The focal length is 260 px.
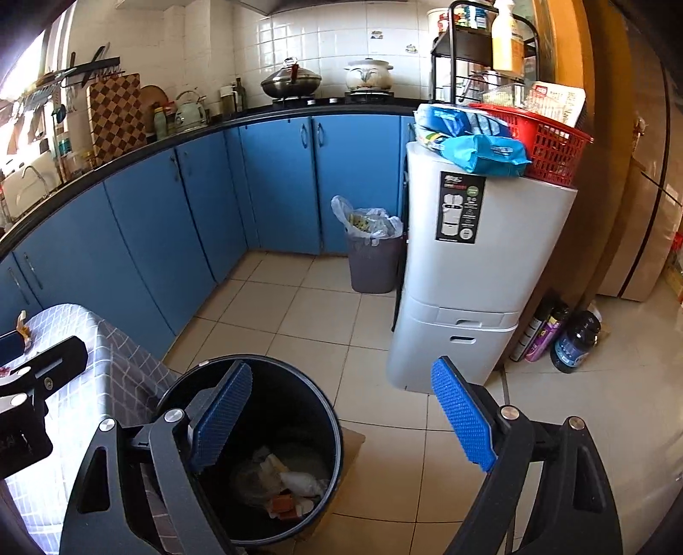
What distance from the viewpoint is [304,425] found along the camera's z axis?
37.3 centimetres

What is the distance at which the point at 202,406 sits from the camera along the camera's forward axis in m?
0.074

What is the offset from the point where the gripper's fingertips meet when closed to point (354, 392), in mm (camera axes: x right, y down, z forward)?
(45, 300, 695)

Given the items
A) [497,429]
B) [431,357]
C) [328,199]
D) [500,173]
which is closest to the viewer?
[497,429]

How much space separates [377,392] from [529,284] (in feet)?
1.876

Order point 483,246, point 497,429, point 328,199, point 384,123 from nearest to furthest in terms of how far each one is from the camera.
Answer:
point 497,429 → point 483,246 → point 384,123 → point 328,199

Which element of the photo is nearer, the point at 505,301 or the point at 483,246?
the point at 483,246

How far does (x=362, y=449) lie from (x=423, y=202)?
0.669 m

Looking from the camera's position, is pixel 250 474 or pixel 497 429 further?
pixel 250 474

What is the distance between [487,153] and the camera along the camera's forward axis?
30.4 centimetres

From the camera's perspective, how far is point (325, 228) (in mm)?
1300

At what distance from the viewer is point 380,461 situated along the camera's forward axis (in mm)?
633

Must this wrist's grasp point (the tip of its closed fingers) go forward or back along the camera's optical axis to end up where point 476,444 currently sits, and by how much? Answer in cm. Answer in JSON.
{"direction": "back", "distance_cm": 6.3}

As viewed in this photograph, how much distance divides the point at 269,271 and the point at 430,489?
4.011ft

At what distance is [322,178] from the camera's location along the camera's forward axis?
1129 millimetres

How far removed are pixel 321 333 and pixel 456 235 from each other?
27.84 inches

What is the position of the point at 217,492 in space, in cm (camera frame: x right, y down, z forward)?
(-19.4, 31.7, 28.8)

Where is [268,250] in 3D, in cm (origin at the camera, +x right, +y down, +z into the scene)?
(-43.1, -23.6, 151.2)

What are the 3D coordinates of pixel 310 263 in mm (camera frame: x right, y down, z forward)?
(-167, -145, 1404)

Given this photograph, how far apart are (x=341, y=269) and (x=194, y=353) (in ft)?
2.676

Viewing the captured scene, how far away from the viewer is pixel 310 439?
38.4 centimetres

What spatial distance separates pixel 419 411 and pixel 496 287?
471 millimetres

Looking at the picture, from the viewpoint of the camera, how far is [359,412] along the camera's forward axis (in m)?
0.763

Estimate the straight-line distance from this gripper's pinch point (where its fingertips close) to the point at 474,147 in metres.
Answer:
0.359

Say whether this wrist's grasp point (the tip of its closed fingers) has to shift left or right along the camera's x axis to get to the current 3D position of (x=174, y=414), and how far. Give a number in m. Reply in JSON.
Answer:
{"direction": "left", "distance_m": 0.055}

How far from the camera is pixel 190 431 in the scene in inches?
2.45

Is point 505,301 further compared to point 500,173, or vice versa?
point 505,301
